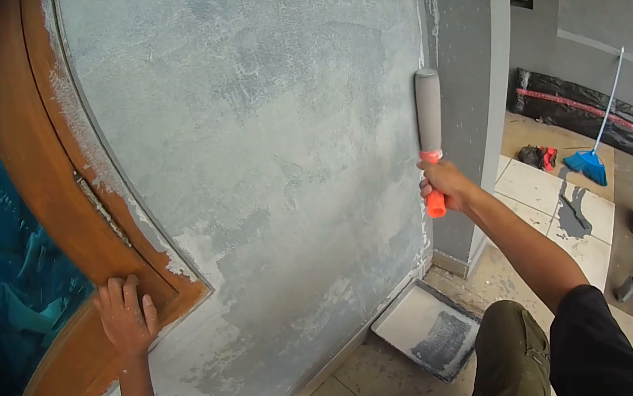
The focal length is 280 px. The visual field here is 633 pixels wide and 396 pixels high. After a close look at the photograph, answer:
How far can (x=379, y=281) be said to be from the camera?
33.84 inches

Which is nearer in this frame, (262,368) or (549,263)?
(549,263)

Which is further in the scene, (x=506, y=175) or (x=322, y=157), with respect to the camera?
(x=506, y=175)

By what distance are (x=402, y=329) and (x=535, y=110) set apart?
205.3 centimetres

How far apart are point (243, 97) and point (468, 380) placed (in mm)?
1015

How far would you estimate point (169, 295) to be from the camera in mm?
400

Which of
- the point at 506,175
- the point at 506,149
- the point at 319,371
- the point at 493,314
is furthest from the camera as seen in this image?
the point at 506,149

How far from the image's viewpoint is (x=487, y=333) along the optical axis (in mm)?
548

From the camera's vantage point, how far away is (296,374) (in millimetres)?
748

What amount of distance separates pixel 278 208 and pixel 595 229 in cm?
154.8

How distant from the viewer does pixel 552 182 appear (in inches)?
48.60

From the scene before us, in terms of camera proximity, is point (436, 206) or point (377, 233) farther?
point (377, 233)

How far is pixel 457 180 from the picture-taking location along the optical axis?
1.400ft

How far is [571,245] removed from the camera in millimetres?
923

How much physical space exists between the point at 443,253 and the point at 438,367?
0.44m

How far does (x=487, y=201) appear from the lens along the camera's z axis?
1.261 ft

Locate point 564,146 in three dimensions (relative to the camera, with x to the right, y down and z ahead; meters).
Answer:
(1.671, -0.391, 1.357)

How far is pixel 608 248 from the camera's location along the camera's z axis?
0.81 meters

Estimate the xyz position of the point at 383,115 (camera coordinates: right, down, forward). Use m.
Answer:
(0.139, -0.180, 0.578)

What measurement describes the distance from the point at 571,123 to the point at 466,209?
2.13 metres

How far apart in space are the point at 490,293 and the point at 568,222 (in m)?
0.65

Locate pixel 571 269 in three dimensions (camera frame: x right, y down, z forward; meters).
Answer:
(0.369, 0.107, 0.279)

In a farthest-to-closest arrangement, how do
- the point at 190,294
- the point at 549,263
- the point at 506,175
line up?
the point at 506,175 → the point at 190,294 → the point at 549,263
